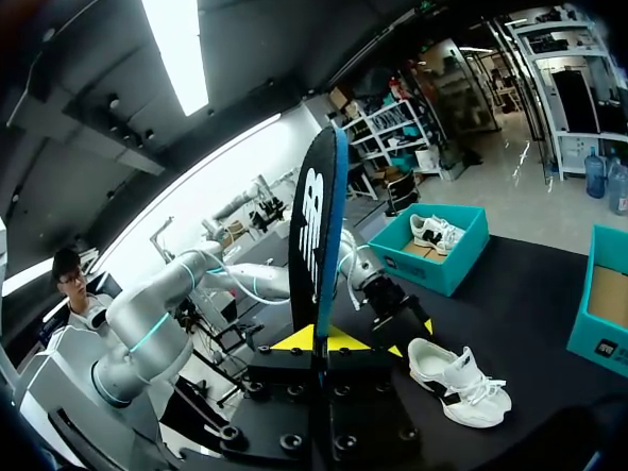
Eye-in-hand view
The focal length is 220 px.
Figure out whether point 386,133 or point 261,405 is nearer the camera. Tell me briefly.
Of point 386,133 and point 261,405, the one nearer the lens is point 261,405.
Figure out whether point 360,140 or point 501,334 is nearer the camera. Tell me briefly.
Of point 360,140 and point 501,334, the one nearer the lens is point 501,334.
In the actual world, point 501,334 is how far from point 360,140? Round it. Tell me briefly.
In the real scene, point 501,334 and point 360,140 are separated by 4.7m, point to point.
Compute the depth of point 493,140 in camera coordinates. Round it. Tell me briefly.
Point 493,140 is at a depth of 3.2m.
